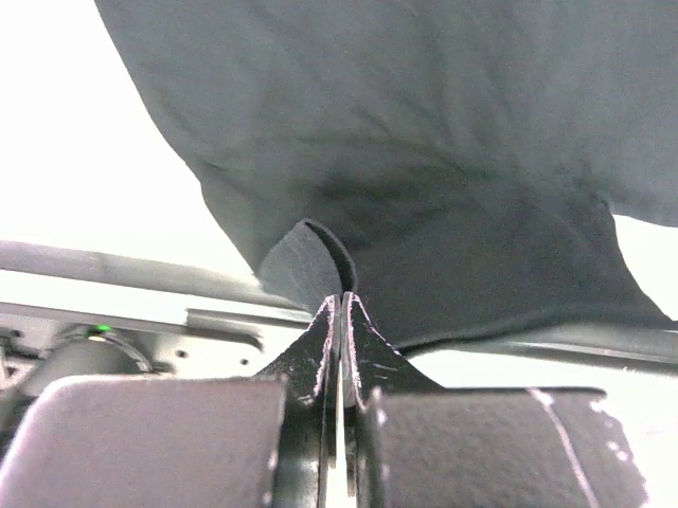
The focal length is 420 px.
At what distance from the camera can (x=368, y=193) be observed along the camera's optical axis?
9.47 inches

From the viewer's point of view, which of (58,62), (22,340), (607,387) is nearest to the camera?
(58,62)

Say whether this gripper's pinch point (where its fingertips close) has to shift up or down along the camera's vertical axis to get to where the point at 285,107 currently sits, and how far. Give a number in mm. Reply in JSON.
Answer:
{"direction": "up", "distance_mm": 97}

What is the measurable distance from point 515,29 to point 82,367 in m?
0.294

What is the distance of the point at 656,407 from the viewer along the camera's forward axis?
1.051ft

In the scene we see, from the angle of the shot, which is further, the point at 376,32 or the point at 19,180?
the point at 19,180

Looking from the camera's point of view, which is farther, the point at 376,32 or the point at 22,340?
the point at 22,340

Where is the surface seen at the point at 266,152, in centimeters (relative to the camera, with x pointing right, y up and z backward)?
(-4.3, 5.7, -22.8)

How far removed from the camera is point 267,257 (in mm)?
249

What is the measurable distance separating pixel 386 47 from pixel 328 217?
0.313 feet

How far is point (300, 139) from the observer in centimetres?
22.5

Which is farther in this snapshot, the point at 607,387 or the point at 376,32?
the point at 607,387

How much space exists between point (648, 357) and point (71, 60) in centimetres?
41.2

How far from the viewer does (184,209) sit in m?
0.239

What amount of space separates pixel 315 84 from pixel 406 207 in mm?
86

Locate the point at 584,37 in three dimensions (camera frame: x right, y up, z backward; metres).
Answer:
(0.124, 0.113, -0.212)

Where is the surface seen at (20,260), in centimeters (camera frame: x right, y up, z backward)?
(-19.5, -0.3, -24.7)

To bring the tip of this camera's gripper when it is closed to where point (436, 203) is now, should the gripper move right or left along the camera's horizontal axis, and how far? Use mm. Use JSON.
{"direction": "right", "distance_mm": 56}

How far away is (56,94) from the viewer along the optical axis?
210mm

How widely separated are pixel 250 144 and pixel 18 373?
0.703ft

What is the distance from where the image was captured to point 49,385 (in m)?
0.214

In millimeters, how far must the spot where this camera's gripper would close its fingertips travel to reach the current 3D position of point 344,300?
10

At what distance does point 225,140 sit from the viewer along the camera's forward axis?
8.81 inches

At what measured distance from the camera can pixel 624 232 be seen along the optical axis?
0.849 feet

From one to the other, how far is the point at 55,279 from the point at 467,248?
0.833ft

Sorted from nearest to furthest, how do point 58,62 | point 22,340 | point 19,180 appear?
point 58,62
point 19,180
point 22,340

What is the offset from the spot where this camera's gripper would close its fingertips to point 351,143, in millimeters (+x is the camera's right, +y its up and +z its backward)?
(5, 80, -77)
